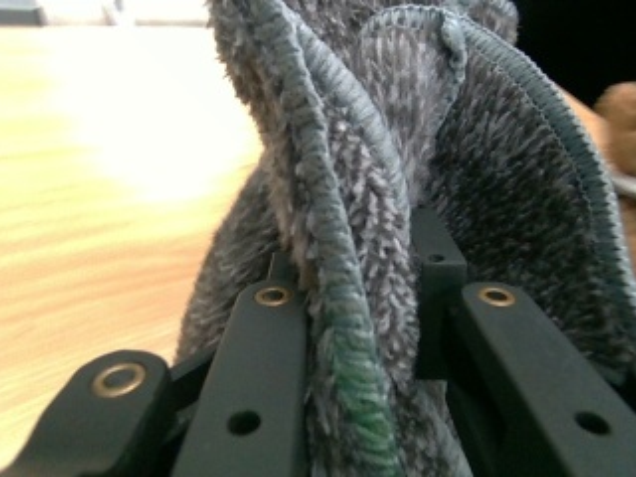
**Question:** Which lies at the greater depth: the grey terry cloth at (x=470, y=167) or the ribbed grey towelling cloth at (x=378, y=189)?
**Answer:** the grey terry cloth

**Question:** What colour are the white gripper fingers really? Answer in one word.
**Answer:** Black

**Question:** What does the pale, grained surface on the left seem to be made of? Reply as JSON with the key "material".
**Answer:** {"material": "wood"}

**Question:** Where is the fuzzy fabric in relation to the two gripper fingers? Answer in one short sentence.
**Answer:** The fuzzy fabric is between the two gripper fingers.

